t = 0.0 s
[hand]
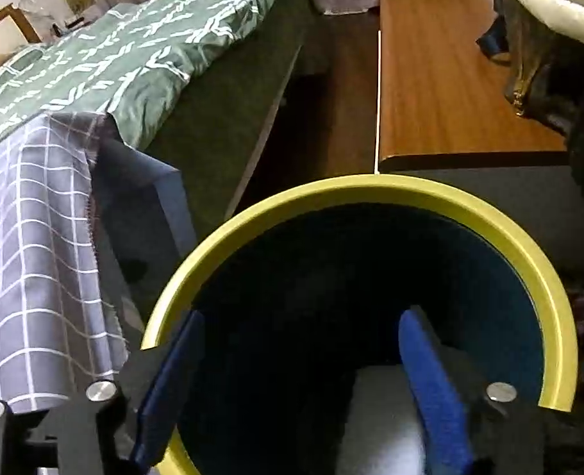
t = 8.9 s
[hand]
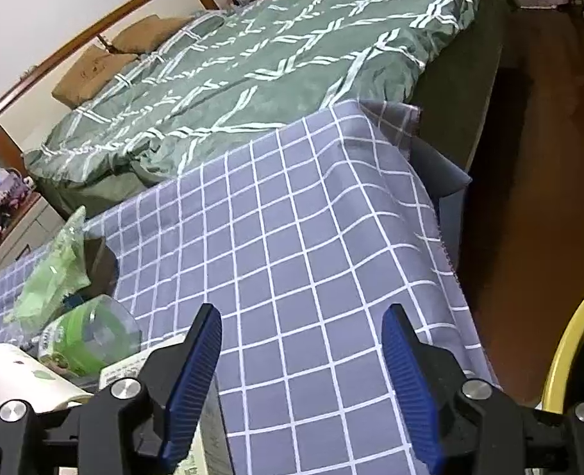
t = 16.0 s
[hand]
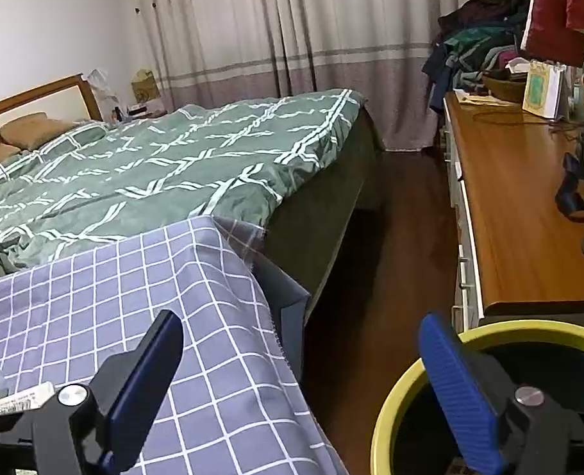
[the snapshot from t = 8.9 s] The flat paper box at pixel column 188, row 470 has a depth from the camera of 15.3 centimetres.
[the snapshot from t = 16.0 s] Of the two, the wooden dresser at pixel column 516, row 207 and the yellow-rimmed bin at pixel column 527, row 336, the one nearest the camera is the yellow-rimmed bin.
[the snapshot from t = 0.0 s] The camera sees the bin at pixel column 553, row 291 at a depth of 16.9 centimetres.
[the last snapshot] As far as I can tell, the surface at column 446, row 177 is 231.5 centimetres from the camera.
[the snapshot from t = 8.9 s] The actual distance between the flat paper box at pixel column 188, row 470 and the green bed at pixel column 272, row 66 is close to 111.7 centimetres.
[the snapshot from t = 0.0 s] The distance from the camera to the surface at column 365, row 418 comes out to 35.5 centimetres.
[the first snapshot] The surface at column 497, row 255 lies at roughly 21.1 centimetres from the camera.
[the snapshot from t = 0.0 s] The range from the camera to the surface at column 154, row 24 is 129.6 centimetres.
